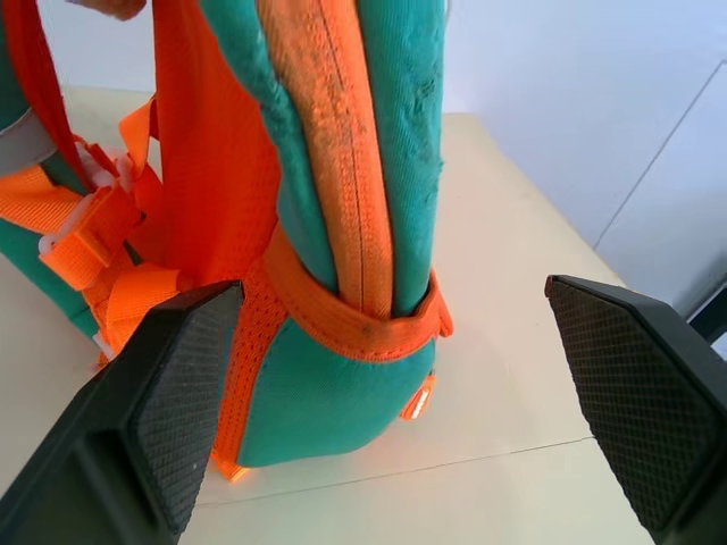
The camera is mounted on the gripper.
Could you estimate how far the spot at (97, 196) is from the camera? [cm] Format: JSON
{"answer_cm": 18.9}
Could you estimate how far the spot at (334, 114) is from the camera? [cm] Format: JSON
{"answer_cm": 7.4}
Could you estimate how far the spot at (311, 123) is from the camera? [cm] Format: JSON
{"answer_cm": 7.4}
Could you estimate how far the spot at (81, 256) is from the camera? [cm] Format: JSON
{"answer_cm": 17.7}
